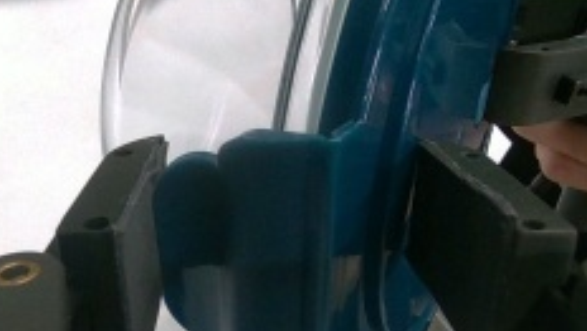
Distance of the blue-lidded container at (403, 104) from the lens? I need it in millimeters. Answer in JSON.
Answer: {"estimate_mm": 101}
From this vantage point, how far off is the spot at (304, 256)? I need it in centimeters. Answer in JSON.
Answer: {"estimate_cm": 9.4}
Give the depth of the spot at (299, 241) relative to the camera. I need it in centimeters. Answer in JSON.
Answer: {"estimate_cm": 9.3}
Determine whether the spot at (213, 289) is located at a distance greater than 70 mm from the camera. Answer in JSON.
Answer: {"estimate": true}
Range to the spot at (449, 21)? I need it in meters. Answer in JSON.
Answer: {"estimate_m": 0.122}
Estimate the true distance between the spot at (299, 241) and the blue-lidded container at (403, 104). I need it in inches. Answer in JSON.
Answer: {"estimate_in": 1.2}
